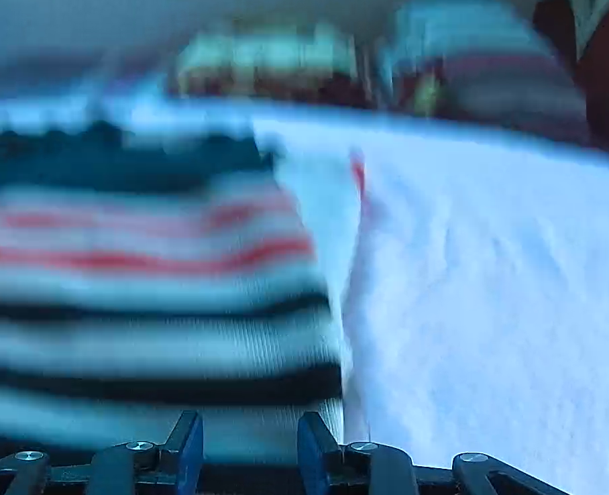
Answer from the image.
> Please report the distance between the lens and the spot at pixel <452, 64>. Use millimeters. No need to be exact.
1159 millimetres
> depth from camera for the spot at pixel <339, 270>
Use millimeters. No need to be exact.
223 millimetres
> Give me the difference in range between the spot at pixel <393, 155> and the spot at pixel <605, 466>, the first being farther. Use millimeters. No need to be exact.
210 millimetres
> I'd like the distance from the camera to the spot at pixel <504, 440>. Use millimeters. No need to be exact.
159 millimetres
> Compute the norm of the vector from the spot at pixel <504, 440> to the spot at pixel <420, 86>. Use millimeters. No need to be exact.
1153 millimetres
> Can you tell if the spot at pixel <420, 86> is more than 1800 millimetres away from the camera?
no
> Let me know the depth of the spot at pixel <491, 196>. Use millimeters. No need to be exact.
325 millimetres
